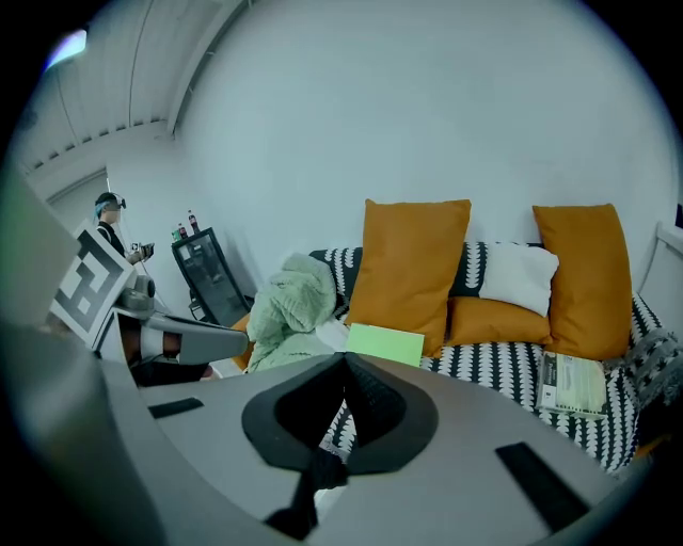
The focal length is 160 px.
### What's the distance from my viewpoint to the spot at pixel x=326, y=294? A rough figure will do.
75 cm

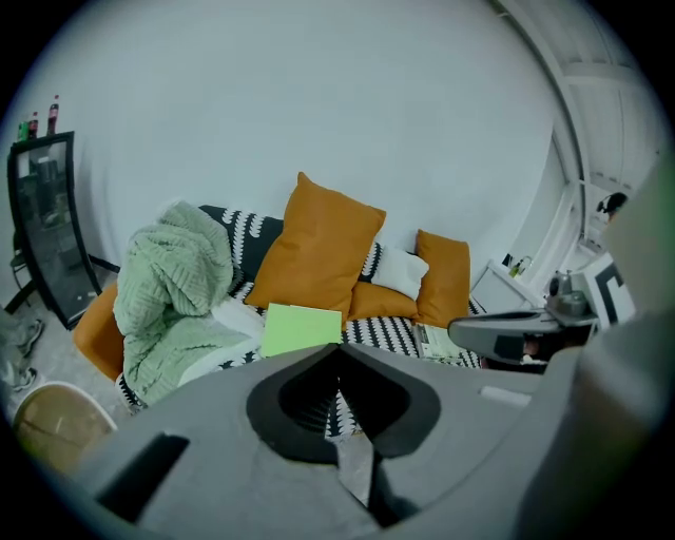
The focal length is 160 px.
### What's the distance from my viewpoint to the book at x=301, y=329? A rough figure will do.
46 cm

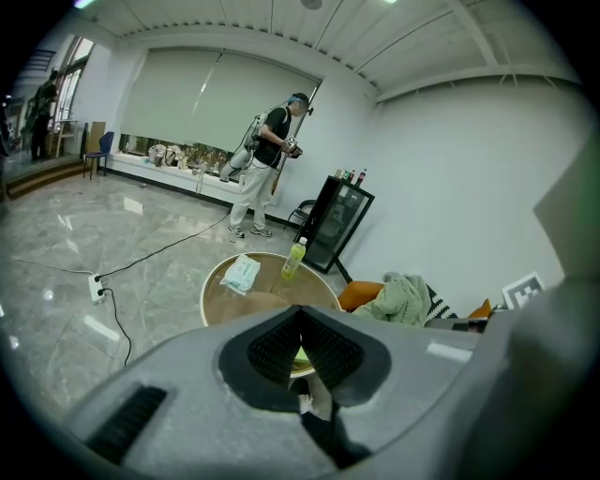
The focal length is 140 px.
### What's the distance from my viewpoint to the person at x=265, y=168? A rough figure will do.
136 cm

